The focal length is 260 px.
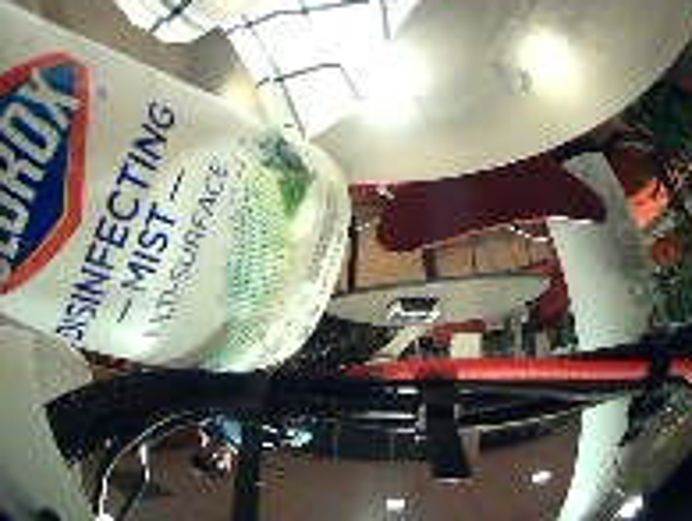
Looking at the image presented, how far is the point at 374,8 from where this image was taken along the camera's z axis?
11.3 cm

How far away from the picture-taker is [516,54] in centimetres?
16.0

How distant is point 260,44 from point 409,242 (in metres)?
0.420

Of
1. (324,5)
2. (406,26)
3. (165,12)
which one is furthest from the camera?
(406,26)

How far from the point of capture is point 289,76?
0.596 feet

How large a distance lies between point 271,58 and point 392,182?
216mm

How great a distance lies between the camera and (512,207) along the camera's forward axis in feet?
1.477

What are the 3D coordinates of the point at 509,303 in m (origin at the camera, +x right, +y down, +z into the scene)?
(0.710, 0.241, 1.150)

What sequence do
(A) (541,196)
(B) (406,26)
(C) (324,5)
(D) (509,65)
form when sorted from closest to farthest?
(C) (324,5) < (B) (406,26) < (D) (509,65) < (A) (541,196)

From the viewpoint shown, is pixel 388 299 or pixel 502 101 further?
pixel 388 299

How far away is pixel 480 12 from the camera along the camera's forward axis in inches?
5.05

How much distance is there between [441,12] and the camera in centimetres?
13.2

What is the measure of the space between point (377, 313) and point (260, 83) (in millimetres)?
1149

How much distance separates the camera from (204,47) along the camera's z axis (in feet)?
0.510

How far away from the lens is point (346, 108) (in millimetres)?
184

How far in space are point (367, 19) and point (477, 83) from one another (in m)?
0.128

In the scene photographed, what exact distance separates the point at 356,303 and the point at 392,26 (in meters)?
1.005

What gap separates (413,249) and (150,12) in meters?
0.493

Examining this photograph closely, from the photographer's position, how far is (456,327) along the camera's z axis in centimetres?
328.3

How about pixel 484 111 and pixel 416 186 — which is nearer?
pixel 484 111

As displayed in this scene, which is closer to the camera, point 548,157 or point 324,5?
point 324,5

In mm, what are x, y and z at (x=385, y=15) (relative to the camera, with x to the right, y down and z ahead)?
(29, -142, 114)

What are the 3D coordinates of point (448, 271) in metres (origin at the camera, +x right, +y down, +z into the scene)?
(1.101, 0.165, 2.943)
